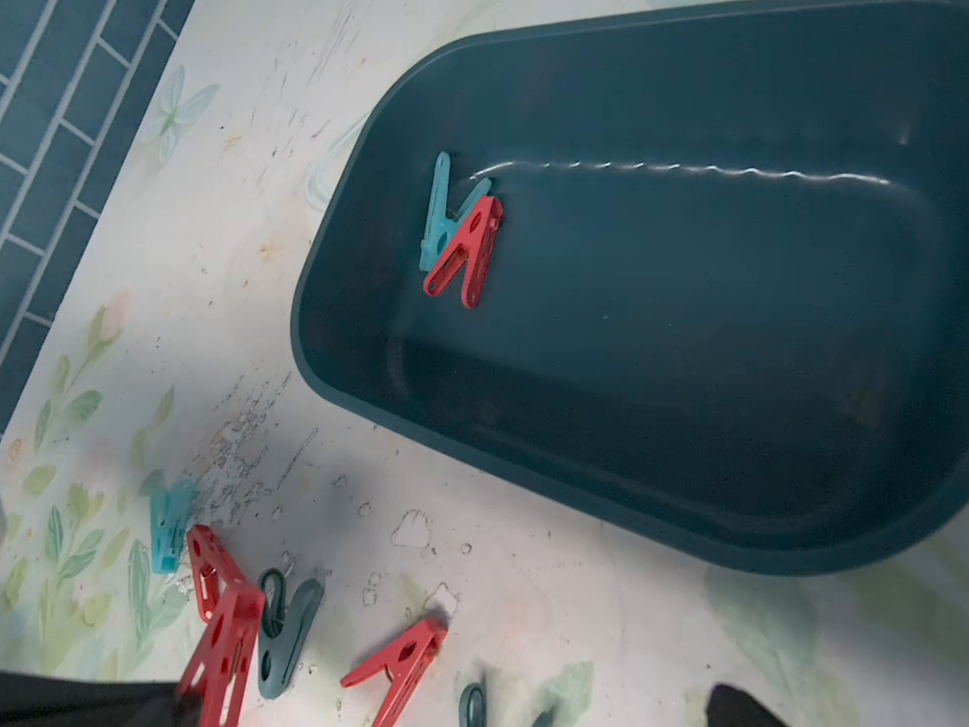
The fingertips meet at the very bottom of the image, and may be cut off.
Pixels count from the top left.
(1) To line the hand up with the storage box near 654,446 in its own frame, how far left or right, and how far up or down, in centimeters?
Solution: It's 8.8 cm right and 2.1 cm down.
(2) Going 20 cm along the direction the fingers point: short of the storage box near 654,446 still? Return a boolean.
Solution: false
